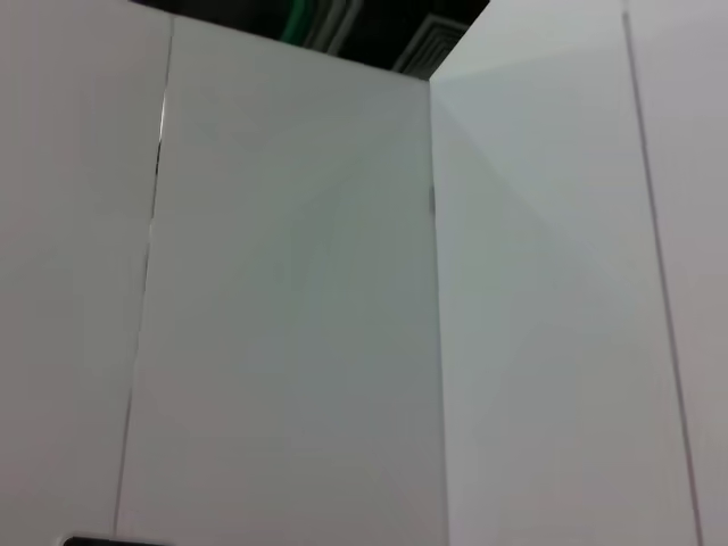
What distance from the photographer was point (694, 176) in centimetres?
55.1

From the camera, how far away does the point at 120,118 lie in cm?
78.4

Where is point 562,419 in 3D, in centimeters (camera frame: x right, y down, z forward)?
(18.3, 13.8, 66.2)

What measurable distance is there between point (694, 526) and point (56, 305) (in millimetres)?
617

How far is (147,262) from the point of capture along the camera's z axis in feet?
2.485

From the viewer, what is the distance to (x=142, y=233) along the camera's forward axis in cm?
76.1

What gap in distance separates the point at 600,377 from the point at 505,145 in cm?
32.3

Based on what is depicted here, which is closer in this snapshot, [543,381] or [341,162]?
[543,381]

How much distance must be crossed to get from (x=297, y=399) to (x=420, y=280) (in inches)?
8.82

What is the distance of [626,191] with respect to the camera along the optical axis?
622 mm

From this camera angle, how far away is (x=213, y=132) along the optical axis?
835mm

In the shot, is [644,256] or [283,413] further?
[283,413]

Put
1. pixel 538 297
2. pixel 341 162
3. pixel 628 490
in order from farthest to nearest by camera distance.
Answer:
pixel 341 162 → pixel 538 297 → pixel 628 490

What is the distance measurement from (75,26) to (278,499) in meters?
0.578

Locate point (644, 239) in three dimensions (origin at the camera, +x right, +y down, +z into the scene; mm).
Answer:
(233, -30, 592)

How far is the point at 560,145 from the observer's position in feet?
2.374

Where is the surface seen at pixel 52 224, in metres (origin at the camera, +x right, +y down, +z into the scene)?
(-0.335, -0.053, 0.730)

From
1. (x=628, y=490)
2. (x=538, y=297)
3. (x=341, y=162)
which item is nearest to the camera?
(x=628, y=490)

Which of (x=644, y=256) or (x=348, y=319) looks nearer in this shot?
(x=644, y=256)

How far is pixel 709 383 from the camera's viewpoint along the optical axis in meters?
0.511

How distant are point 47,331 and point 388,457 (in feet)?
1.315

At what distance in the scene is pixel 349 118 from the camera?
36.34 inches

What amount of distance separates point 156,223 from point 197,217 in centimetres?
4.5
